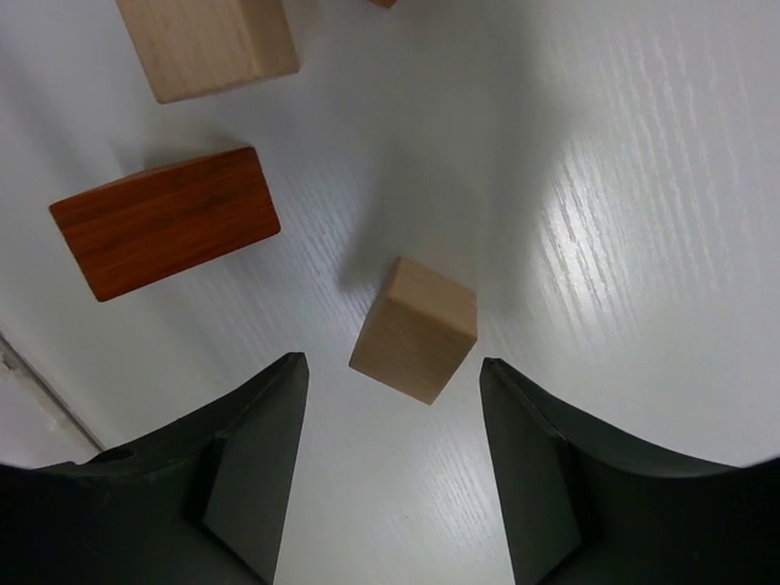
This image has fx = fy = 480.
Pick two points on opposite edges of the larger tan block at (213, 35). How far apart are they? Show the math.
Real size ≈ 3.9 cm
Edge pixels: (136, 53), (286, 19)
Size in pixels = √((286 - 136)² + (53 - 19)²) = 154 px
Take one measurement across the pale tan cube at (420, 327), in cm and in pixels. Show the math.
Real size ≈ 4.0 cm
Edge pixels: (392, 386), (446, 277)
Size in pixels = √((446 - 392)² + (386 - 277)²) = 122 px
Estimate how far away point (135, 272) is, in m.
0.138
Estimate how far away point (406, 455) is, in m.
0.202
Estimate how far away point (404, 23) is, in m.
0.129
